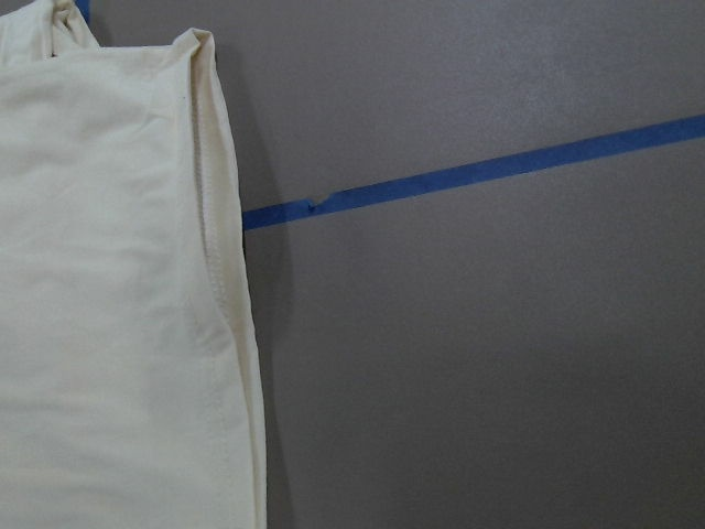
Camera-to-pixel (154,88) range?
27.6 cm
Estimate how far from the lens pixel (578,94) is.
23.4 cm
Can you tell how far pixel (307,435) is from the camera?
22.5 cm
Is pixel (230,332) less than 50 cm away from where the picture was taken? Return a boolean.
True
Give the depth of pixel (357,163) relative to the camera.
25.0 cm
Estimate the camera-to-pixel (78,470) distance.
23.4 cm
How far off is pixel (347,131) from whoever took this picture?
25.5 cm
